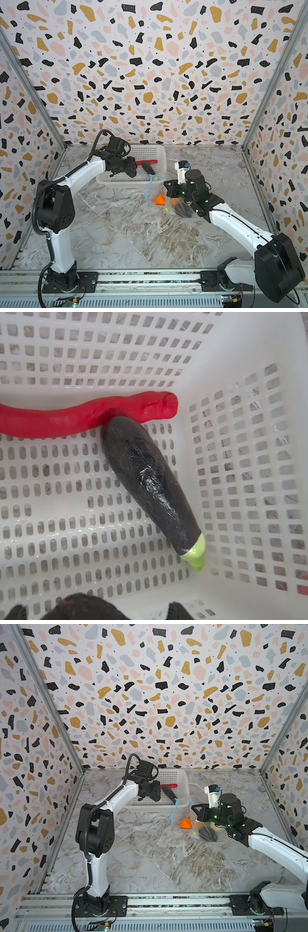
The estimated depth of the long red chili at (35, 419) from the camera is 17.6 cm.
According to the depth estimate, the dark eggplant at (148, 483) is 19.5 cm from the camera.
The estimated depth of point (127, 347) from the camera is 19.4 cm.
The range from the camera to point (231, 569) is 23.1 cm.
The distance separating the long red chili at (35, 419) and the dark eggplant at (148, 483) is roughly 10.7 cm.
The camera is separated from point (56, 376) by 19.2 cm.
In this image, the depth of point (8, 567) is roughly 16.7 cm.
